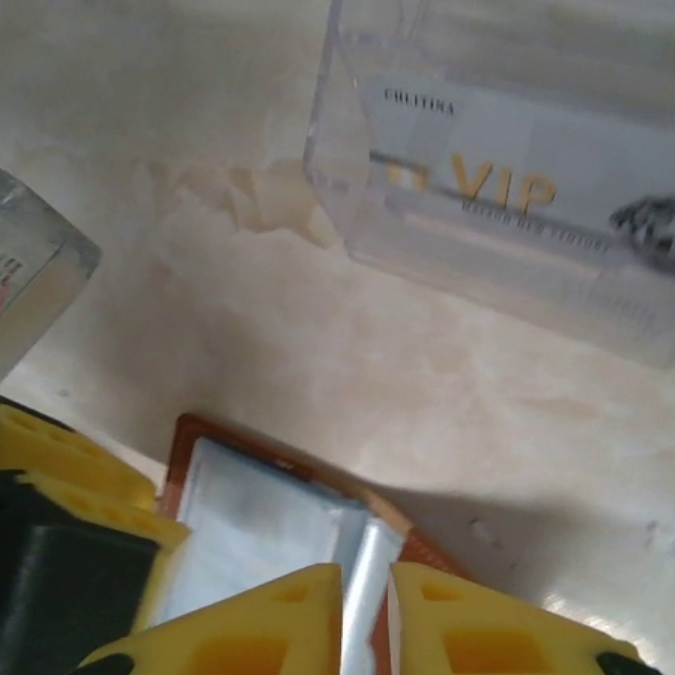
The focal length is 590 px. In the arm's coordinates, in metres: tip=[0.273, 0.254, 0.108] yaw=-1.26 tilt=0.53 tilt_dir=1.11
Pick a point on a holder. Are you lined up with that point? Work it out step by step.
Holder: at (265, 519)
Spot straight below the gripper: (487, 454)
Offset right in the image ~ -0.073 m
Offset up in the image ~ -0.026 m
Image right, in the arm's axes = (cos(yaw), sin(yaw)) = (cos(-1.26), sin(-1.26)) = (0.306, -0.952)
Image up, in the arm's axes = (-sin(yaw), cos(yaw)) = (0.952, 0.306)
Move = offset right * image right + offset up * image up = -0.073 * (0.306, -0.952) + (-0.026) * (0.952, 0.306) = (-0.047, 0.062) m
Target = tip + move = (0.273, 0.254) + (-0.047, 0.062) = (0.226, 0.316) m
Distance to move = sqrt((-0.047)**2 + 0.062**2) = 0.078 m
Lined up (within 0.02 m)? 0.078 >= 0.02, so no
